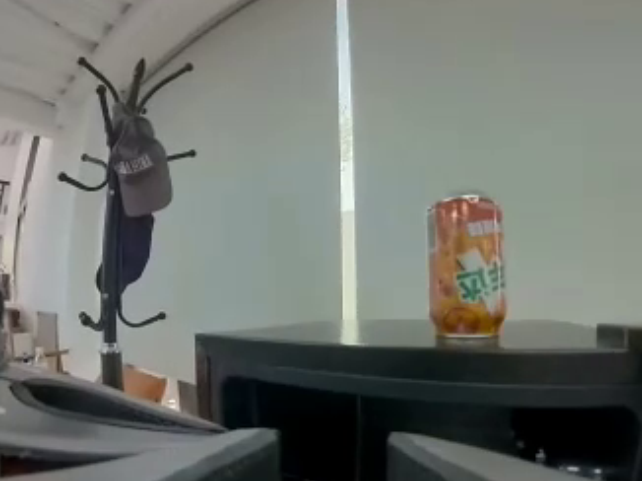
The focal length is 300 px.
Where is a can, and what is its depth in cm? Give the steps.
Position in the image: (463, 265)
Endpoints: (430, 267), (505, 267)
Size in the image = 505 - 430 = 75 px
Real size ≈ 5.8 cm
Distance = focal length * real size / size in the image = 300 * 5.8 / 75 = 23.2 cm
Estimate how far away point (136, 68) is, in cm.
62.4
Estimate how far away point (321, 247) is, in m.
0.856
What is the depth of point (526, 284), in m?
0.609
